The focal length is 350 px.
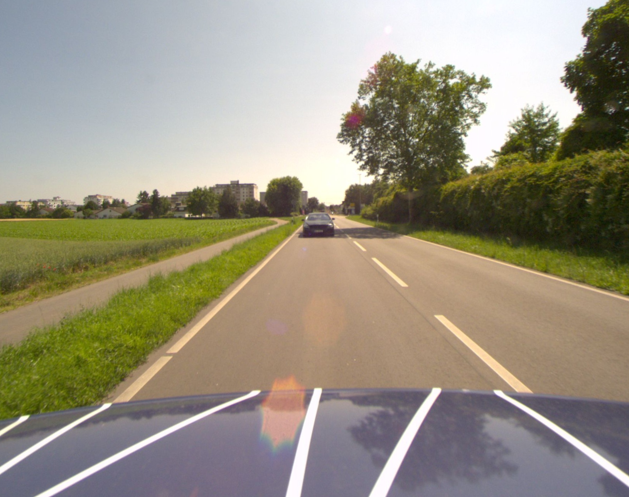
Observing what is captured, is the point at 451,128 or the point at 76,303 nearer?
the point at 76,303

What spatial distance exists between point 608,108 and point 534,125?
898 cm

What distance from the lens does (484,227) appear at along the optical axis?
1626cm

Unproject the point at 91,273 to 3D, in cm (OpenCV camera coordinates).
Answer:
(-828, 88, 1336)

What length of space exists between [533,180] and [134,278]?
47.8ft

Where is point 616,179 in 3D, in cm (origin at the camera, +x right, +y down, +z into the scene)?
(767, -176, 867)

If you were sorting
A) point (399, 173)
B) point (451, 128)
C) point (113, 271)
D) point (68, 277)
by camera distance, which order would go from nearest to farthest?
point (68, 277)
point (113, 271)
point (451, 128)
point (399, 173)

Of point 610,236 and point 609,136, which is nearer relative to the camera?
point 610,236

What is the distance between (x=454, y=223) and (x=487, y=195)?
176 inches

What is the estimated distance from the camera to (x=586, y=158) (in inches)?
433

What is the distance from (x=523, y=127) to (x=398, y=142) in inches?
403

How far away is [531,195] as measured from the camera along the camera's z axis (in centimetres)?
1217

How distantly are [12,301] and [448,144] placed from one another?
24.9m

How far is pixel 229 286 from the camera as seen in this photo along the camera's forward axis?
25.7 ft

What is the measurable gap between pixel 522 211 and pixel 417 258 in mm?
4752

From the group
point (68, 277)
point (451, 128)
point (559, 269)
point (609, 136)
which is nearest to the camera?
point (559, 269)

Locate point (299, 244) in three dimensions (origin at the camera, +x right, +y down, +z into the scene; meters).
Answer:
(-0.71, -0.24, 17.34)

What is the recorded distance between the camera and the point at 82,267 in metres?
13.3

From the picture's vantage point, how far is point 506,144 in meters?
25.2

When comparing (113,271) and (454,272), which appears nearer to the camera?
(454,272)

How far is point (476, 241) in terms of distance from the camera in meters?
14.2

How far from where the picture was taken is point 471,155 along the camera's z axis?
2483 centimetres

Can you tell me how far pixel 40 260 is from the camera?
45.3 feet
